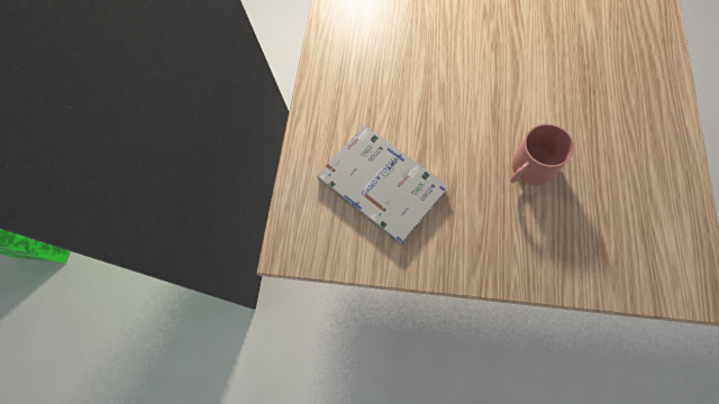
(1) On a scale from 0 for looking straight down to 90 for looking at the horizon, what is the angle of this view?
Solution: 21°
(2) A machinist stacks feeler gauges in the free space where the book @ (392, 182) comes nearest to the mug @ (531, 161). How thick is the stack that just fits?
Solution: 0.112 m
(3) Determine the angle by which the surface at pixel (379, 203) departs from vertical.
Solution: 90°
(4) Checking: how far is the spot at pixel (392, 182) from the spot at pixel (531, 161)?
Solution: 0.254 m
